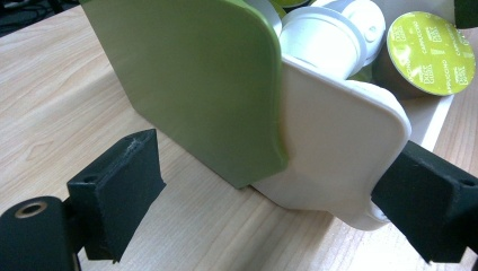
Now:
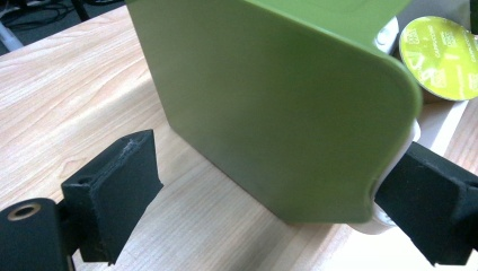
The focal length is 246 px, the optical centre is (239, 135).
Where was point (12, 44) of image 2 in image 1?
out of view
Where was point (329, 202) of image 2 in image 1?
[256, 156]
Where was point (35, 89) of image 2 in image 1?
[3, 81]
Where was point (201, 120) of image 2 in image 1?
[153, 96]
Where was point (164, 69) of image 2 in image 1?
[115, 50]
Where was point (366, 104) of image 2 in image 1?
[247, 53]
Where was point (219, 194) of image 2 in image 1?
[178, 168]
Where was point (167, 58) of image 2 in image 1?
[114, 38]
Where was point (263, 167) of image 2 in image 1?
[206, 134]
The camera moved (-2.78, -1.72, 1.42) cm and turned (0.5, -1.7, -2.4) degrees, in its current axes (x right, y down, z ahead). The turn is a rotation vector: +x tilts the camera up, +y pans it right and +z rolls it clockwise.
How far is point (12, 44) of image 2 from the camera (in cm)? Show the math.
In image 1: out of view, so can't triangulate
Depth by eye ≈ 128.1 cm
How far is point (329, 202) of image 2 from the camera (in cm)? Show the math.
In image 1: (256, 156)
Lens distortion: small
With the camera's turn undone = (256, 156) rotated by (-0.5, 1.7, 2.4) degrees = (262, 159)
Shift in x = 262 - 329 = -67 px
Pixels from centre = 262 - 239 = 23 px
Depth = (focal length · move right - pixels from centre · move ahead) / shift = (246 · (-2.78) - 23 · 1.42) / (-67) = (-683.88 - 32.66) / (-67) = -716.54 / (-67) = 10.7 cm
